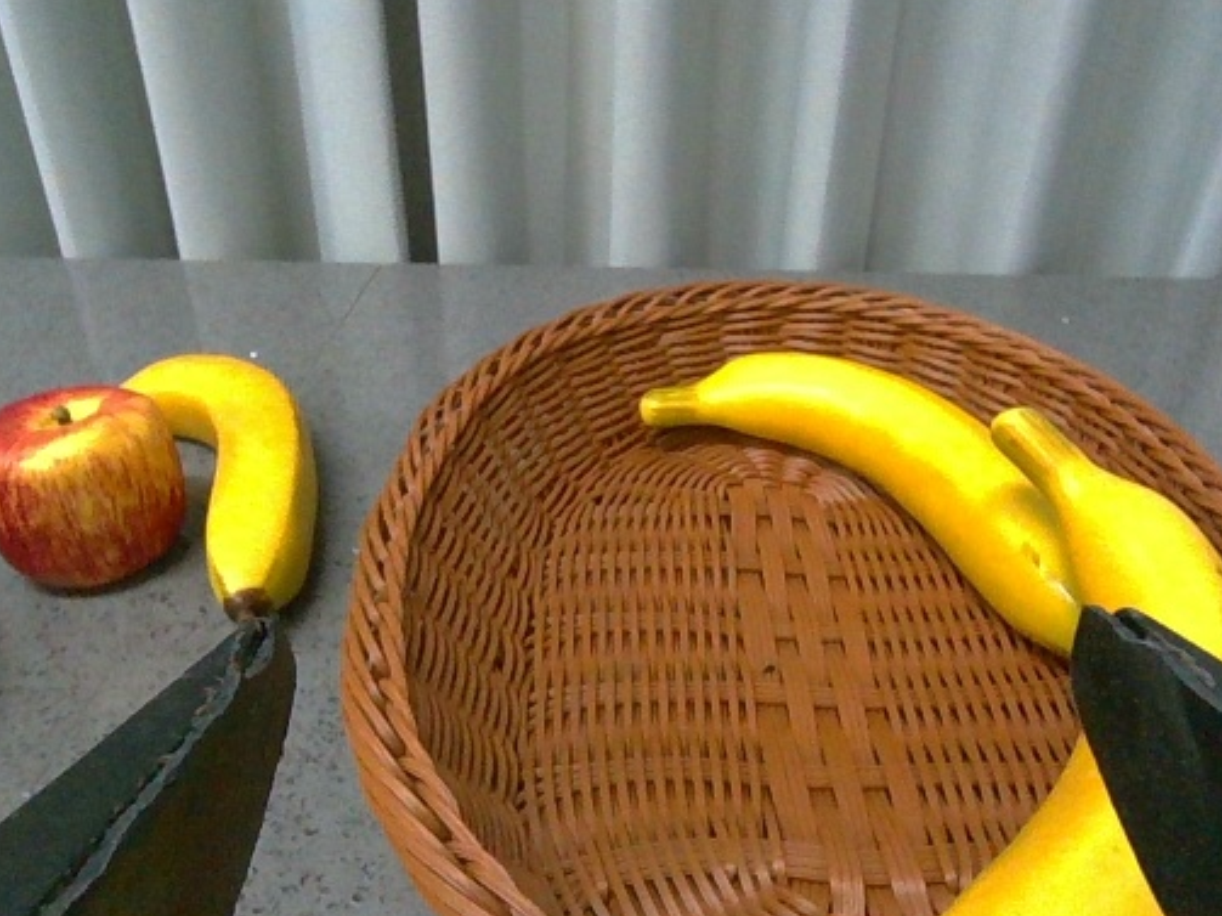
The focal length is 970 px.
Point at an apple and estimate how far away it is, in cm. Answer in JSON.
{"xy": [74, 467], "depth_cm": 32.8}
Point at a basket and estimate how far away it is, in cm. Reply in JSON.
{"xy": [696, 725], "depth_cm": 28.2}
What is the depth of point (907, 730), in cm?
28.0
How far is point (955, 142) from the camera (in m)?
0.61
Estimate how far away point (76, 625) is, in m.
0.34
